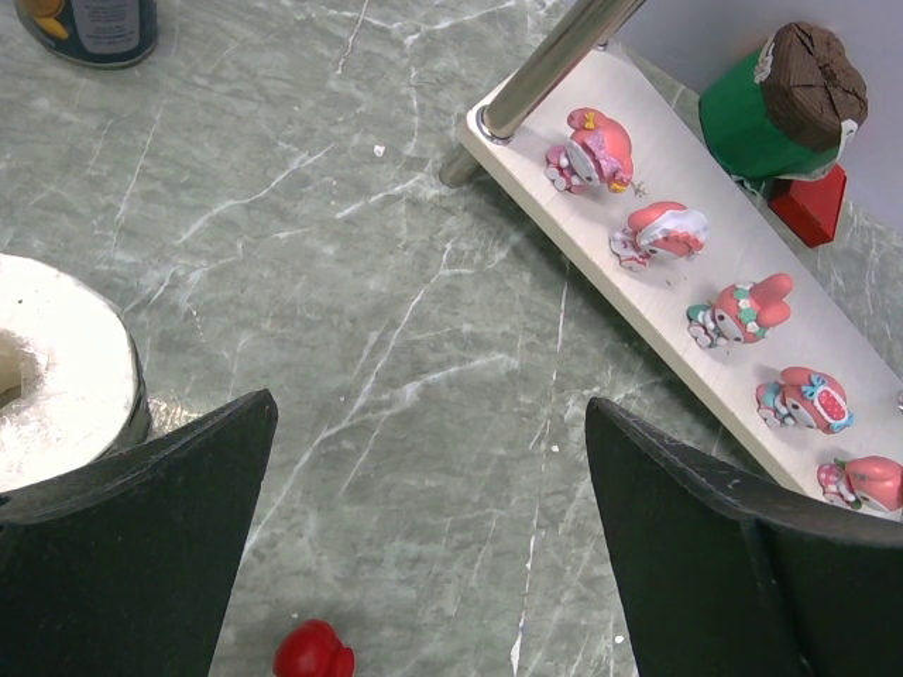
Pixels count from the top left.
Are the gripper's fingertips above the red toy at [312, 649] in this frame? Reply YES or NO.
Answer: YES.
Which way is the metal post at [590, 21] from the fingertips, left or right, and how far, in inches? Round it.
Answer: 3 in to the right, more or less.
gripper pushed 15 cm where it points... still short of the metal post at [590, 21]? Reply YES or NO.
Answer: YES.
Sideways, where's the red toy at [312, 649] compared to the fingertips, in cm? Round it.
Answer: That's 6 cm to the left.
